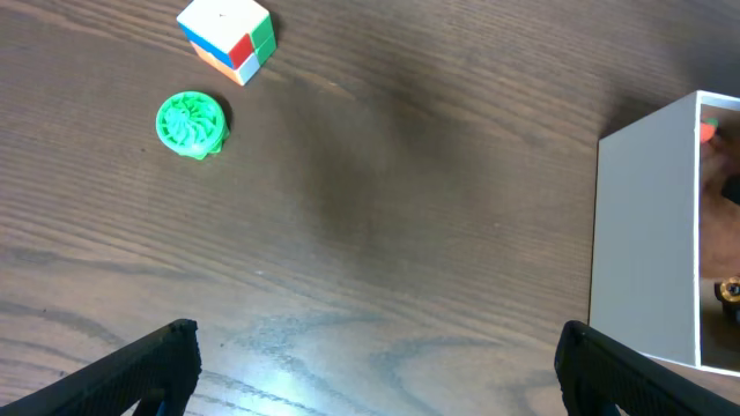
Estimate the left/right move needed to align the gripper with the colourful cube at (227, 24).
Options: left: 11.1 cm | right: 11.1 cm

left: 11.1 cm

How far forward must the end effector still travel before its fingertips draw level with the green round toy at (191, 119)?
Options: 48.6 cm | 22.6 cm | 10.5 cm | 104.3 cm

22.6 cm

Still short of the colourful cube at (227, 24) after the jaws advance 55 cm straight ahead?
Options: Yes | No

No

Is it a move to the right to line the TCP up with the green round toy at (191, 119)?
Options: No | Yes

No

